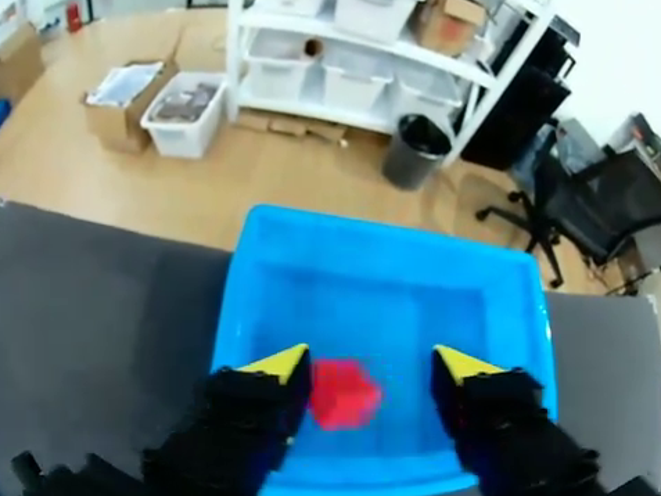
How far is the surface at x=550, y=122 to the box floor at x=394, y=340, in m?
The distance is about 1.733m.
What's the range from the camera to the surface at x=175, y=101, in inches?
That's 43.5in.
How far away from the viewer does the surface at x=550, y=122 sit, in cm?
Roughly 120.6cm.
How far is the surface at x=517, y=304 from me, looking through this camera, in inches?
About 8.1in.
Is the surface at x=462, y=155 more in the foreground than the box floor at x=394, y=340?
no
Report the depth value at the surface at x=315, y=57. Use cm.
Roughly 93.3cm from the viewpoint.
